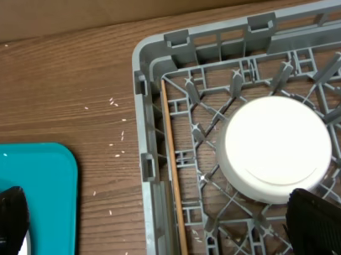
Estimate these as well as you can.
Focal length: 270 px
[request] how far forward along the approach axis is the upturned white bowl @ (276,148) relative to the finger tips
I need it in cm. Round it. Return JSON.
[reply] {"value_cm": 15}
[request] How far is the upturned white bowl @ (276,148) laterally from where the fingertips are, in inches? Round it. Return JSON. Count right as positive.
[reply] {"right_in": 5}
